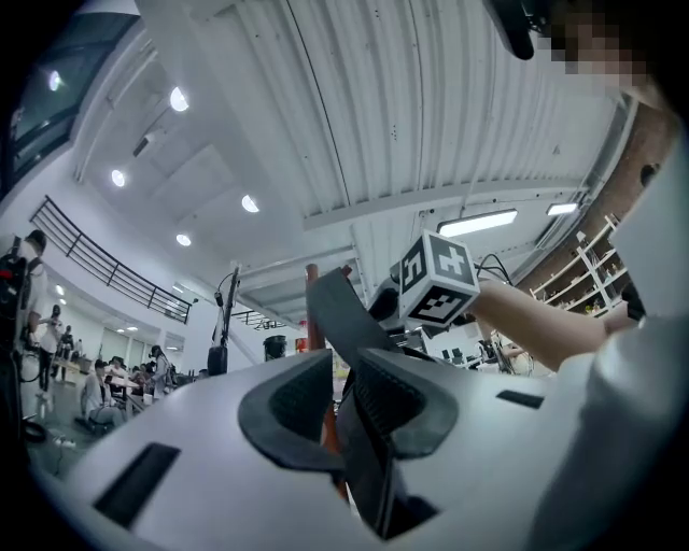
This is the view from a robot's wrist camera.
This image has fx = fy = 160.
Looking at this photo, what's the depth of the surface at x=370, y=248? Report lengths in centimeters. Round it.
about 225 cm

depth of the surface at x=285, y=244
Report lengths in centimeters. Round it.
about 192 cm

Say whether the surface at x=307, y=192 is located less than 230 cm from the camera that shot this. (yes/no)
yes

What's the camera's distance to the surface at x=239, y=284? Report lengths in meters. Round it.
about 0.68 m

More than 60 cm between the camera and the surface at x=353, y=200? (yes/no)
yes

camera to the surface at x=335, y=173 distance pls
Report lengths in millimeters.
about 1266 mm

